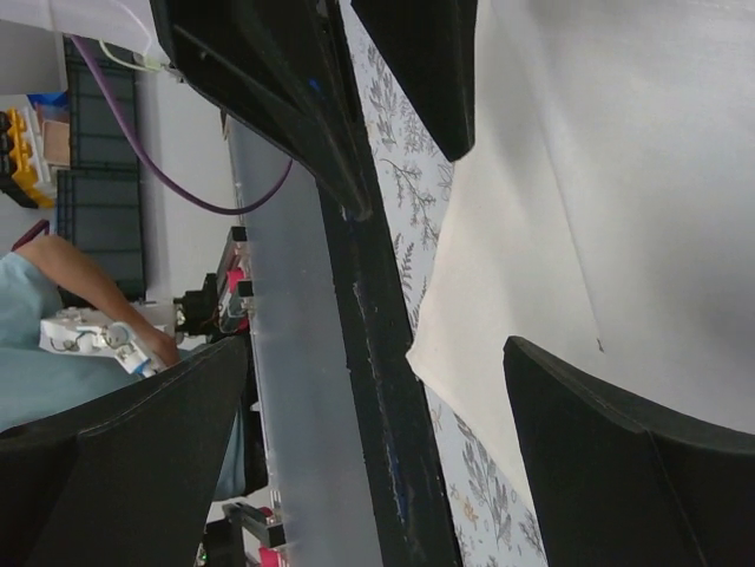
The cream-white soft cloth napkin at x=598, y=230 is on the left or the right of the end effector? Use a full sentence.

To grasp the cream-white soft cloth napkin, the jaws have to slide right.

How far is it, along the gripper's heading, from the fingertips to the cream-white soft cloth napkin (cm)? No need to be exact. Use a full sentence.

Measured along the approach axis, the fingertips are short of the cream-white soft cloth napkin by 6 centimetres.

